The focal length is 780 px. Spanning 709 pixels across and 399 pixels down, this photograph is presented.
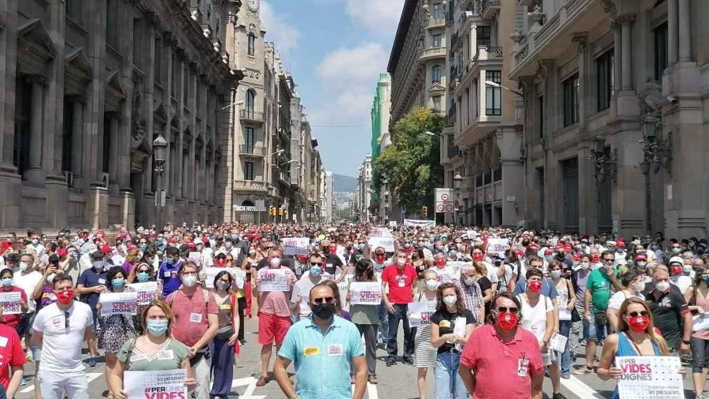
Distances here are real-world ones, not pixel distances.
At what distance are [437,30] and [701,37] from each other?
2262 inches

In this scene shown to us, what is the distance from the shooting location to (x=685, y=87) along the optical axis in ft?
75.4

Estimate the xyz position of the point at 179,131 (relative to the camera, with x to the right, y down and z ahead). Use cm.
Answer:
(-1102, -427, 4858)

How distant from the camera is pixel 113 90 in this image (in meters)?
35.4

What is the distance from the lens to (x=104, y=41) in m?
33.6

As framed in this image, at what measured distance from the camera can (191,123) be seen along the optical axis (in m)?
52.6

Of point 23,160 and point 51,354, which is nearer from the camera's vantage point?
point 51,354

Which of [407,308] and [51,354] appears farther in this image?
[407,308]

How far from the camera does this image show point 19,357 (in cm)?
703

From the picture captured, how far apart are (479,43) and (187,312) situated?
46.0m

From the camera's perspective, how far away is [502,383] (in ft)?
19.8

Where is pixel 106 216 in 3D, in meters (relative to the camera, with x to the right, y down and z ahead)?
(-10.57, 0.72, 32.88)

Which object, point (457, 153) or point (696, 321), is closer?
point (696, 321)

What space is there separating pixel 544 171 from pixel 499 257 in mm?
22843

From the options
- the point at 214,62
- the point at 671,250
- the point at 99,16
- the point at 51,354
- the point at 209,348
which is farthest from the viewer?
the point at 214,62

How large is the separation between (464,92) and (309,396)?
52.3 m

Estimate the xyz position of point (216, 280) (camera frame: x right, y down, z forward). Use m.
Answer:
(-1.83, 1.07, 10.35)

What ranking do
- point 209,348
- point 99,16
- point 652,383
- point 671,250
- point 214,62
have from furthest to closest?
point 214,62, point 99,16, point 671,250, point 209,348, point 652,383

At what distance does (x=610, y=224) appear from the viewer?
30449mm

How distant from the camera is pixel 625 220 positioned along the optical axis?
27.0 m

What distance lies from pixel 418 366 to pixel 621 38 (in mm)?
21692

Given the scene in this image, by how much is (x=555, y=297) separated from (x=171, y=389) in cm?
716

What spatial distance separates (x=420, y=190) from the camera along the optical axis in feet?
236
